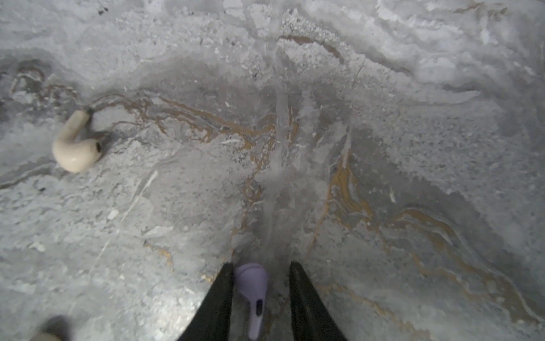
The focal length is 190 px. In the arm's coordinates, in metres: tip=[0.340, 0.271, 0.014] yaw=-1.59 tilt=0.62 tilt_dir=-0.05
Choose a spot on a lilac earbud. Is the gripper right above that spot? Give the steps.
Lilac earbud: pixel (250, 274)
Spot straight below the gripper: (265, 274)
Error right in the picture ~ -0.007 m
Error up in the picture ~ 0.000 m
Picture right, in the arm's axes = (cos(yaw), sin(yaw)) = (cos(-1.59), sin(-1.59)) = (-0.019, -1.000)
Picture up, in the arm's axes = (-sin(yaw), cos(yaw)) = (1.000, -0.019)
Move = error right * picture right + error up * picture up = -0.007 * (-0.019, -1.000) + 0.000 * (1.000, -0.019) = (0.000, 0.007) m
Goal = tip + move = (0.340, 0.271) + (0.000, 0.007) = (0.340, 0.278) m
Length of the move = sqrt(0.000**2 + 0.007**2) = 0.007 m
Lined up (within 0.02 m)? 0.007 < 0.02, so yes
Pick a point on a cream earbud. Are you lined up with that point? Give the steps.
Cream earbud: pixel (76, 155)
Spot straight below the gripper: (265, 274)
Error right in the picture ~ -0.092 m
Error up in the picture ~ 0.054 m
Picture right, in the arm's axes = (cos(yaw), sin(yaw)) = (cos(-1.59), sin(-1.59)) = (-0.019, -1.000)
Picture up, in the arm's axes = (-sin(yaw), cos(yaw)) = (1.000, -0.019)
Move = error right * picture right + error up * picture up = -0.092 * (-0.019, -1.000) + 0.054 * (1.000, -0.019) = (0.056, 0.091) m
Goal = tip + move = (0.340, 0.271) + (0.056, 0.091) = (0.396, 0.362) m
Length of the move = sqrt(0.056**2 + 0.091**2) = 0.107 m
Lined up (within 0.02 m)? 0.107 >= 0.02, so no
